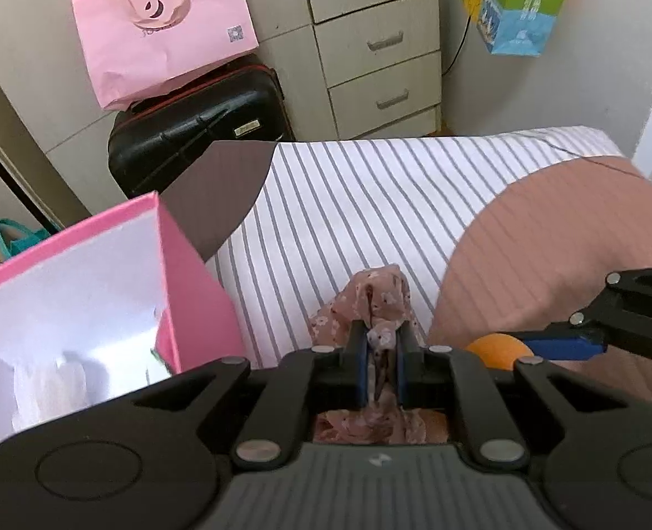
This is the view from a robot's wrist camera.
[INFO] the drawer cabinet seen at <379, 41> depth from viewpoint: 92 centimeters
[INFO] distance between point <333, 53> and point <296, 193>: 73 centimeters
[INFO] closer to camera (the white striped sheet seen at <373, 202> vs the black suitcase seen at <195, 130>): The white striped sheet
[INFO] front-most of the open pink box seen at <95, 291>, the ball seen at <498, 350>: The ball
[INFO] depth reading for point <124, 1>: 56 centimeters
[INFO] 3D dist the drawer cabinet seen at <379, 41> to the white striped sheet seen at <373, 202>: 80 centimeters
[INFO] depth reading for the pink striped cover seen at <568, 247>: 25 centimeters
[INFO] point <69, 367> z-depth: 24 centimeters
